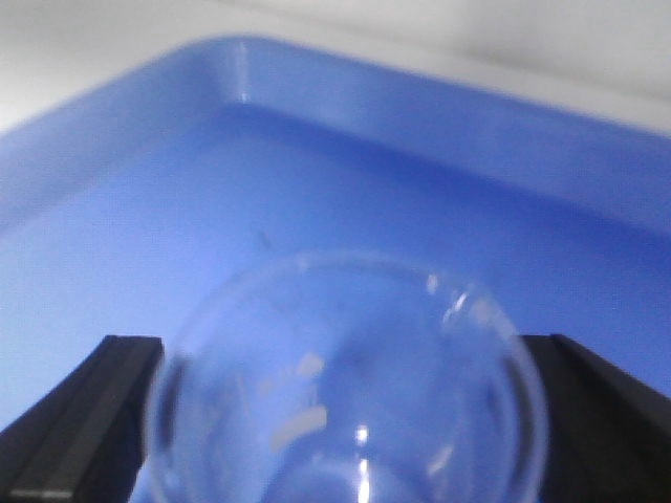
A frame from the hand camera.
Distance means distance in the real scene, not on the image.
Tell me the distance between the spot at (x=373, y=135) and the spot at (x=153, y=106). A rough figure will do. 11 cm or so.
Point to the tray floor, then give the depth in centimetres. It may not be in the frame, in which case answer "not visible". (x=419, y=210), 23 cm
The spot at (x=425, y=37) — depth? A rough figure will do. Looks like 36 cm.
